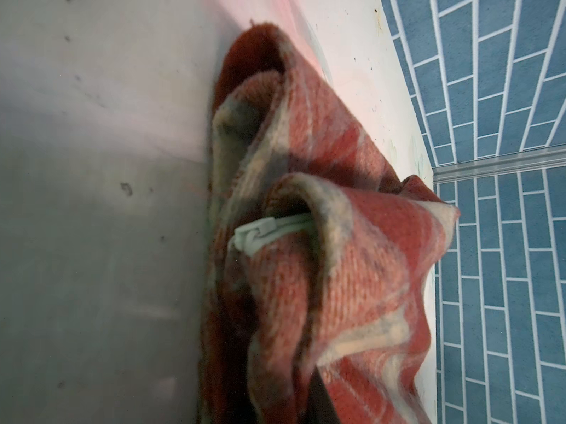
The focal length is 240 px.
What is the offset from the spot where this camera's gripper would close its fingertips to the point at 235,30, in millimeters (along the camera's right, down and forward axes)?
(-19, -125, 11)

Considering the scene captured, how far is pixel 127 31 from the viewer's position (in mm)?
69

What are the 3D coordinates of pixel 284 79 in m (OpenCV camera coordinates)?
(0.000, -0.035, 0.072)

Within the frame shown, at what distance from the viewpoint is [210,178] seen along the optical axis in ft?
0.280

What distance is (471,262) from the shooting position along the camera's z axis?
570 mm

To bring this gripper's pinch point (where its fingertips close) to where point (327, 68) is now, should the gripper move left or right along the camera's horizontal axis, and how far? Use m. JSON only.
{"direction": "right", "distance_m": 0.030}

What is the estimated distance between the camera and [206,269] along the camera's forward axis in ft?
0.259

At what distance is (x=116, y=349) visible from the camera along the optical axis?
59 mm

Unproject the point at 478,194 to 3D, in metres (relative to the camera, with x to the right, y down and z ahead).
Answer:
(0.499, -0.039, 0.603)

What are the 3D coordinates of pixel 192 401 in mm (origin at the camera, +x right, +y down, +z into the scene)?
(-29, 57, 72)

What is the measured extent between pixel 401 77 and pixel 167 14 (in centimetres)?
37.1

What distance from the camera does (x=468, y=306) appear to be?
21.56 inches

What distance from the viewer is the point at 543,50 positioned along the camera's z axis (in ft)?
1.140

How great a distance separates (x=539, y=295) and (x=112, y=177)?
0.744 metres

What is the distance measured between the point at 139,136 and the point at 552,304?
0.743 m

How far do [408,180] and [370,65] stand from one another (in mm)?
145

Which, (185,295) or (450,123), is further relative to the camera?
(450,123)

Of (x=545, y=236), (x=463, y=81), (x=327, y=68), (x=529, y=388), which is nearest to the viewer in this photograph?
(x=327, y=68)

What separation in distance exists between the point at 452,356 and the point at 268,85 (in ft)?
2.351

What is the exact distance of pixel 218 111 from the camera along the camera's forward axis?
84 millimetres

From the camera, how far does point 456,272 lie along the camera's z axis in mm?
582

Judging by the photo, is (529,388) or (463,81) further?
(529,388)

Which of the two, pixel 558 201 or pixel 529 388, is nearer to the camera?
pixel 529 388

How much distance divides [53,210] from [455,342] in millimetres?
738

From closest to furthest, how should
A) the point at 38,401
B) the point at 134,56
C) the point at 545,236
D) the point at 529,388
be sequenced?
1. the point at 38,401
2. the point at 134,56
3. the point at 529,388
4. the point at 545,236

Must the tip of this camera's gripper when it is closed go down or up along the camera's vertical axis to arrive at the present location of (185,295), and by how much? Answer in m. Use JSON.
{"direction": "up", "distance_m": 0.033}

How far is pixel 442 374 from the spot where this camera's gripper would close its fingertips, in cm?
67.0
